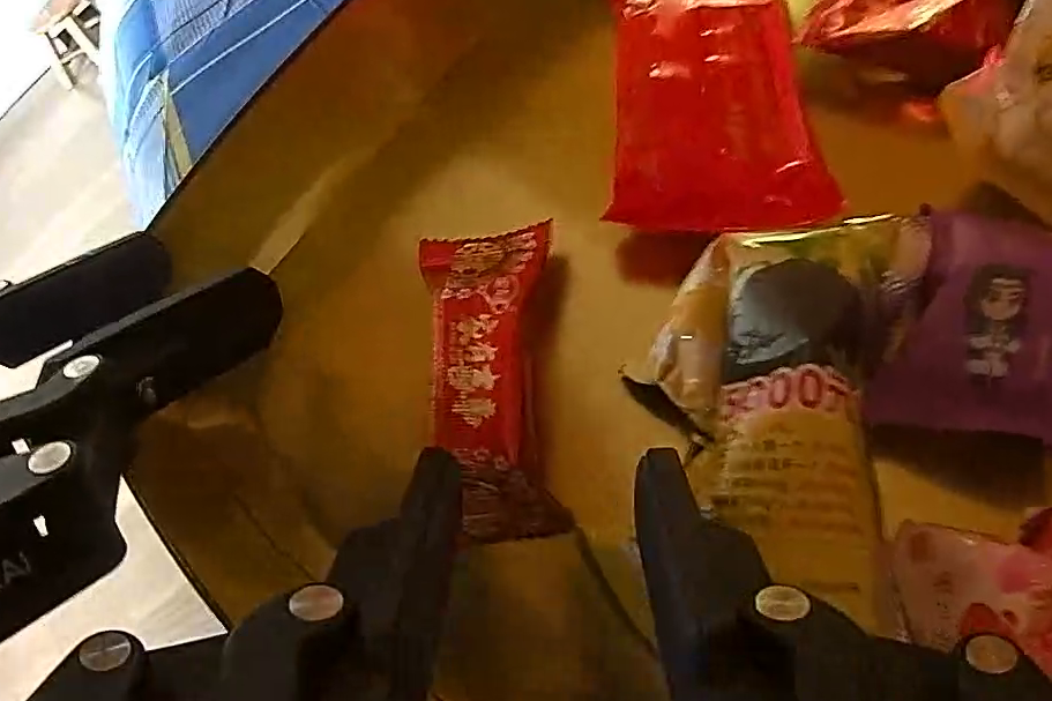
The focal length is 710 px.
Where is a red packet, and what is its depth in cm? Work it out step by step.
Position in the image: (482, 282)
Opposite edges: (484, 237), (509, 540)
Apparent size = √((509 - 484)² + (540 - 237)²) = 304 px
True size ≈ 7.7 cm
Depth = focal length · true size / apparent size = 710 · 7.7 / 304 = 18.0 cm
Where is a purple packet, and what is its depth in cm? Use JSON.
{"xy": [995, 350], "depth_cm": 11.9}
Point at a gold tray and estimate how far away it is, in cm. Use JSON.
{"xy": [449, 105], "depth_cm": 24.7}
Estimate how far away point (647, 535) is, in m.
0.10
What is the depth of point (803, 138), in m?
0.17
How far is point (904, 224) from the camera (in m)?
0.15
